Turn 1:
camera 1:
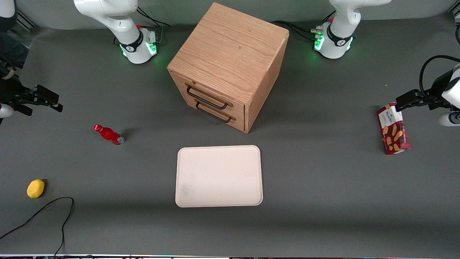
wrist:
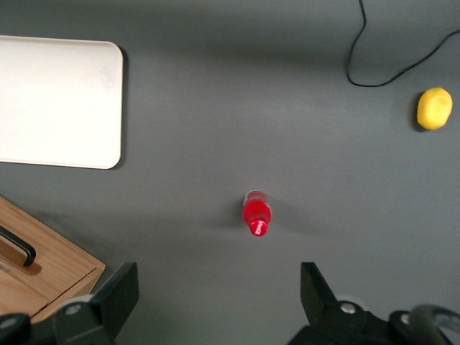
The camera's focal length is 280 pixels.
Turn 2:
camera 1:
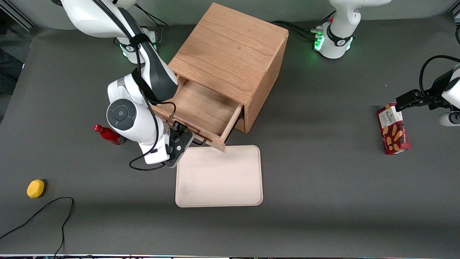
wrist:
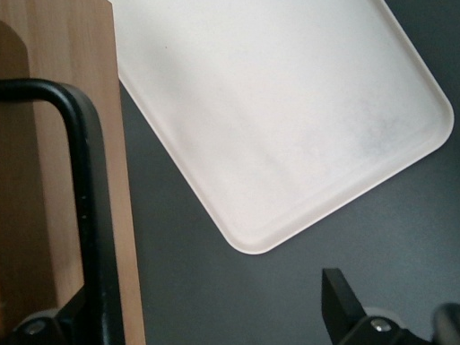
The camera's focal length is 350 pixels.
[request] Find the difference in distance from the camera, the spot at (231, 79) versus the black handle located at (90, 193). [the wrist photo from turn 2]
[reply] 246 millimetres farther.
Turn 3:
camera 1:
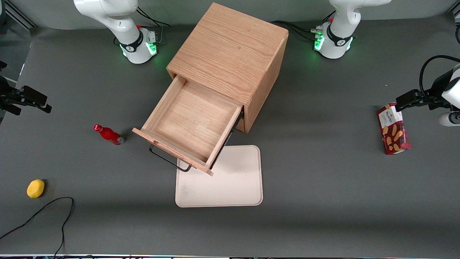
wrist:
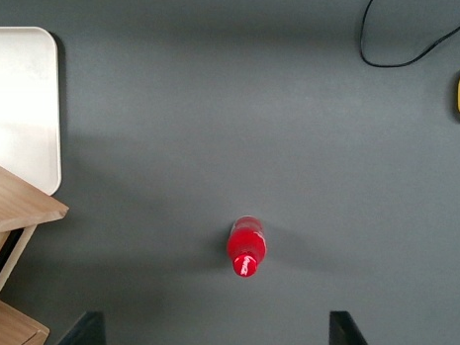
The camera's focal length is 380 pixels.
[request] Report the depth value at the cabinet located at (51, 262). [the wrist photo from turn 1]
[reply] Estimated at 541 millimetres.
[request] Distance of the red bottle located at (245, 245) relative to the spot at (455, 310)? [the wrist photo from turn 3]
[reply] The distance is about 399 millimetres.
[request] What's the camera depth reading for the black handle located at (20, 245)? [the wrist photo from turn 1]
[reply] Close to 490 millimetres.
